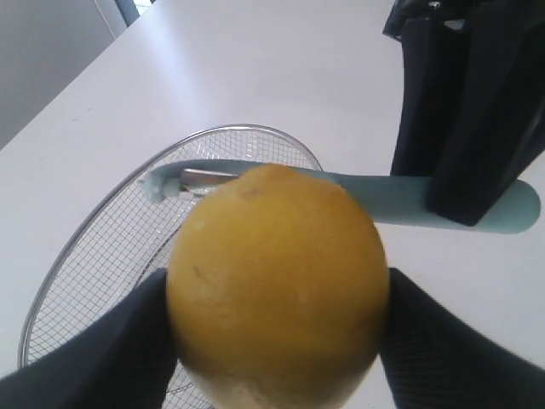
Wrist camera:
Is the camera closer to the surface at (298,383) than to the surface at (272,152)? Yes
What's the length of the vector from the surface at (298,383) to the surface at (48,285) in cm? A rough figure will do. 34 cm
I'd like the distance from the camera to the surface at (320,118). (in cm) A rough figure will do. 52 cm
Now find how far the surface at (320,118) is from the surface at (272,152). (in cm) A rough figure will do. 12 cm
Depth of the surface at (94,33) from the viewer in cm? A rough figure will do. 100 cm
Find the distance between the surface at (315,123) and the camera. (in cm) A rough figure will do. 52 cm
